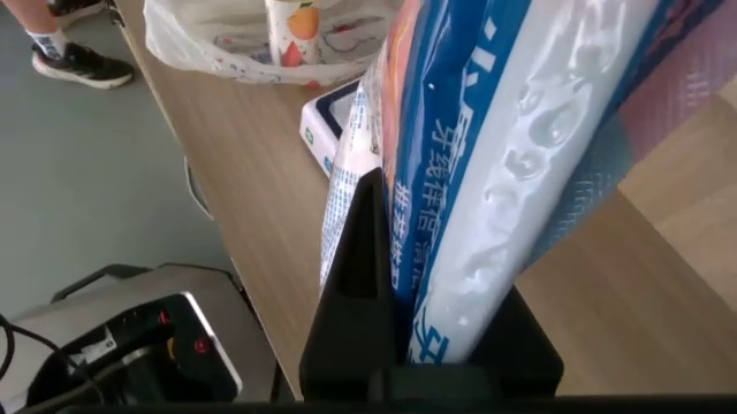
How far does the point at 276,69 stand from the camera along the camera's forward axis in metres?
0.471

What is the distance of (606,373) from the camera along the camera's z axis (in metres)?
0.390

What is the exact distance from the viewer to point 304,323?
366 mm

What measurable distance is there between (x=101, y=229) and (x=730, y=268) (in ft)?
4.544

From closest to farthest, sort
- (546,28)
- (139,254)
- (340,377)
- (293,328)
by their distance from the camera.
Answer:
(546,28)
(340,377)
(293,328)
(139,254)

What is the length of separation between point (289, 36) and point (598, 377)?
51.2 centimetres

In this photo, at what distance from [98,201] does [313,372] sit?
4.472 ft

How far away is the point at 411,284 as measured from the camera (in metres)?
0.076

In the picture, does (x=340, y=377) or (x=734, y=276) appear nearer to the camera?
(x=340, y=377)

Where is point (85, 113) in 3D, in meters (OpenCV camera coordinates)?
(-0.978, -0.316, 1.289)

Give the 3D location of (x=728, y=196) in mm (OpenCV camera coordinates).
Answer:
(368, -8, 380)

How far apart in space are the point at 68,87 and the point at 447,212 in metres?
1.716

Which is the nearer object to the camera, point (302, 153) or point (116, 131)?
point (302, 153)

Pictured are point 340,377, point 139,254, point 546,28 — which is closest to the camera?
point 546,28

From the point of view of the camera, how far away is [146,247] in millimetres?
1099

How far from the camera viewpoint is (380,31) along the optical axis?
0.556 m

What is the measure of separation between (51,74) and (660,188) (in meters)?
1.738

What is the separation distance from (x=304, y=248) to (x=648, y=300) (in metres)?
0.404

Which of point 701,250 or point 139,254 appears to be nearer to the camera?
point 701,250

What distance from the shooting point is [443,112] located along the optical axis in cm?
6.4

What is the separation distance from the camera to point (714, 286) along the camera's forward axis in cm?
42.3

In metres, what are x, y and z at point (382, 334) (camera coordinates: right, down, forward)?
(0.003, 0.025, 0.072)

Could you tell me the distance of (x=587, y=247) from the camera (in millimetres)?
456
